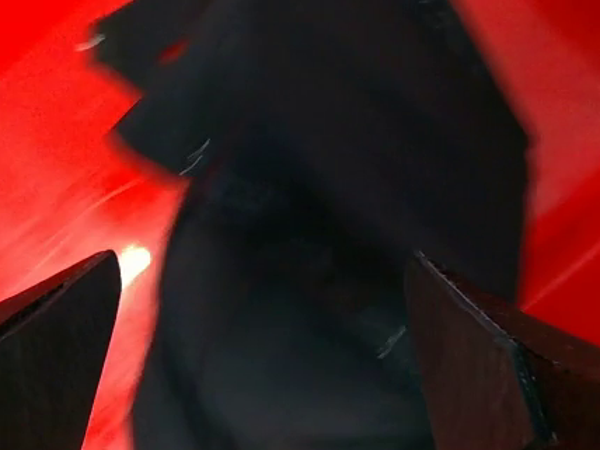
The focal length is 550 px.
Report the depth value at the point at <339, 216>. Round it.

23 cm

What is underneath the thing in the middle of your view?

A shiny red surface

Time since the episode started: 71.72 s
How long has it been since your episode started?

It has been 71.72 s since the episode started.

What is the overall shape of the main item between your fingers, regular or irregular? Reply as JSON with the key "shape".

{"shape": "irregular"}

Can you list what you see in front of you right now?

I see a dark, blurry, cloth-like item, a glossy red surface and my two gripper fingers.

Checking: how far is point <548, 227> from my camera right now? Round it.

24 cm

